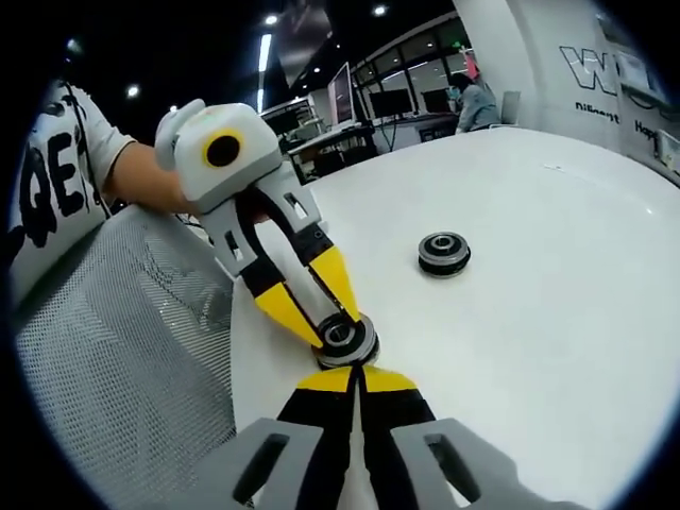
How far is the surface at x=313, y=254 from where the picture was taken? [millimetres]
137

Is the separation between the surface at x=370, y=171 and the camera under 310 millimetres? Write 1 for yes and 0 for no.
0

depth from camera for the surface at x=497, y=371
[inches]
3.7

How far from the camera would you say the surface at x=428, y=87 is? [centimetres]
279.0

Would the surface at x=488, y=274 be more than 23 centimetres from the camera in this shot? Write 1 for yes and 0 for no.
0

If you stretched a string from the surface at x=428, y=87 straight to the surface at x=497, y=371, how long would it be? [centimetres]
420.9

